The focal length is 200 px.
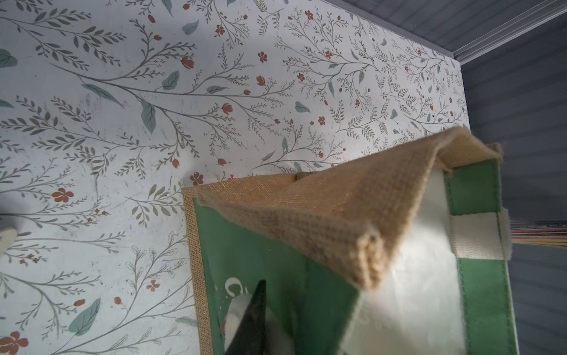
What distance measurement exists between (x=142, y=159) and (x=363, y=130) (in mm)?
385

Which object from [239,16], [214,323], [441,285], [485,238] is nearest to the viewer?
[485,238]

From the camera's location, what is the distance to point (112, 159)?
8.91 inches

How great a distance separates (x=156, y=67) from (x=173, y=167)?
0.407ft

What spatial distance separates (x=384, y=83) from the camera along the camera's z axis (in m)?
0.456

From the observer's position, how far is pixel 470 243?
0.161 metres

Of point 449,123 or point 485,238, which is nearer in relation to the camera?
point 485,238

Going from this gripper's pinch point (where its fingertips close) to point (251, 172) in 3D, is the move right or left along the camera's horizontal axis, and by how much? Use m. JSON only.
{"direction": "left", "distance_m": 0.047}

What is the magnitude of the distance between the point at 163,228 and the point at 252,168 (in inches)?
5.33

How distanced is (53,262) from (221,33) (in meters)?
0.329

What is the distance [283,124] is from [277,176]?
82mm

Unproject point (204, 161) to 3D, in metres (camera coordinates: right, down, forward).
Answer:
(-0.106, -0.020, 0.270)

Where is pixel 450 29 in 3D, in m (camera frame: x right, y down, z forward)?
(0.472, -0.389, 0.558)

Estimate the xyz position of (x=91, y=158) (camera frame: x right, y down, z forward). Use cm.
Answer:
(-21.1, -2.0, 21.8)

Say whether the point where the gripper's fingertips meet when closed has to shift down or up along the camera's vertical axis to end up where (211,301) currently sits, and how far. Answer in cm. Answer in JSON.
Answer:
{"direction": "down", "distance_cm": 9.5}

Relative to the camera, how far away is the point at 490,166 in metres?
0.135

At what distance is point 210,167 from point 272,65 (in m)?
0.190

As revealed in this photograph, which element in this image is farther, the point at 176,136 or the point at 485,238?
the point at 176,136

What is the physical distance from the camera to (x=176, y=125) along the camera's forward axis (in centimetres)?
25.9

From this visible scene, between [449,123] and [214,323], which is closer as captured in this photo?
[214,323]

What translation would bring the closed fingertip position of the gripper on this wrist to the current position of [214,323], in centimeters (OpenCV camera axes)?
(-8.6, 12.1, 15.3)

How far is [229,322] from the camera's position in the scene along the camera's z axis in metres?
0.069

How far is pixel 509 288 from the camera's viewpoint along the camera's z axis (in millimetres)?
154

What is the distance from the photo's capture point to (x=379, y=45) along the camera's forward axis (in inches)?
18.17

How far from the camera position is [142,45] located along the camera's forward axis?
251 mm

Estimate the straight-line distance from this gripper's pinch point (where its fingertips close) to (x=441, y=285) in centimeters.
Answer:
17.4

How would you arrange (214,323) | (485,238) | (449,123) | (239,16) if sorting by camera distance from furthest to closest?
(449,123) > (239,16) > (214,323) > (485,238)
